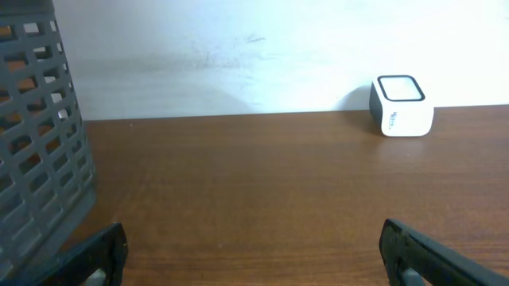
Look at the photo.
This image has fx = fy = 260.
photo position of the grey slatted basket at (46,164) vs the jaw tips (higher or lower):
Higher.
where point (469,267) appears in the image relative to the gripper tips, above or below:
Below.
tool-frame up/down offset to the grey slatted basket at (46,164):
Down 7.0 cm.
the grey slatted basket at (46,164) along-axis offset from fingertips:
16.9 cm.
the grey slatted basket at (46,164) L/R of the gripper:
Left.
